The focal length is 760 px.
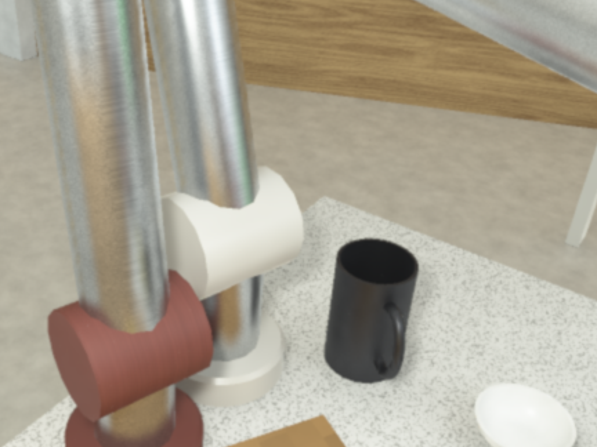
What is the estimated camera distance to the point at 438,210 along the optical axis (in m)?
2.20

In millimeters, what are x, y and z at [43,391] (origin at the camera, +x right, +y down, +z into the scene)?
(-507, 334, 1490)

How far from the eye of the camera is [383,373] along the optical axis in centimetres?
67.7

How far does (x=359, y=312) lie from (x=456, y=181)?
1.75 m

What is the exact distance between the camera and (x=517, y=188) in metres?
2.34

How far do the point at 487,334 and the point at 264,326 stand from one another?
234 millimetres

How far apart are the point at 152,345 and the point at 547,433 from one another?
0.36 m

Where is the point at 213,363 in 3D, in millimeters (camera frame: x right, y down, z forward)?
(-75, 123, 666)

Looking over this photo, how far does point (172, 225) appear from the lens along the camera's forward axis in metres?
0.60

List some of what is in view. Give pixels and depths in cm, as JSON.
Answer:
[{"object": "mug", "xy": [369, 309], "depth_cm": 66.4}, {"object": "bowl", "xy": [524, 422], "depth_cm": 68.3}]

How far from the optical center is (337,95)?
282.9 cm

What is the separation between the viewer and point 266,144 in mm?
2460

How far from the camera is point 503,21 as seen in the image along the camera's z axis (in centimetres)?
33.2

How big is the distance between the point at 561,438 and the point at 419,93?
7.309 feet

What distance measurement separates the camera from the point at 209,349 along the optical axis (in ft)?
1.80
